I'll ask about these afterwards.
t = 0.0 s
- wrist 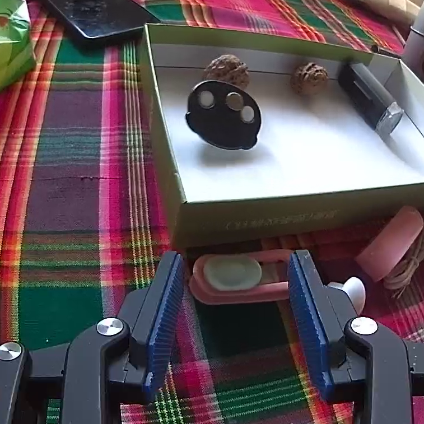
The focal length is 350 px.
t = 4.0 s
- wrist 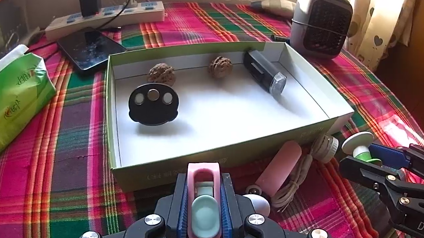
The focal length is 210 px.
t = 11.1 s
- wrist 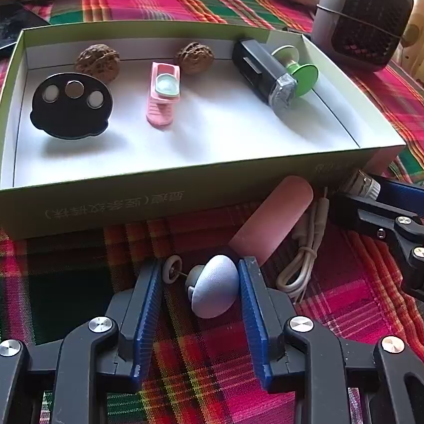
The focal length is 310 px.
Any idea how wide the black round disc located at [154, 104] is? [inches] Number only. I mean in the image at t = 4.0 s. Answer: 1.8
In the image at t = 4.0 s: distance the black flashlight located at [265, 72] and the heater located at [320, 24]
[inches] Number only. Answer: 6.9
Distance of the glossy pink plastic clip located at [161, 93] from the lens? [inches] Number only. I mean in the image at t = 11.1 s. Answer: 6.6
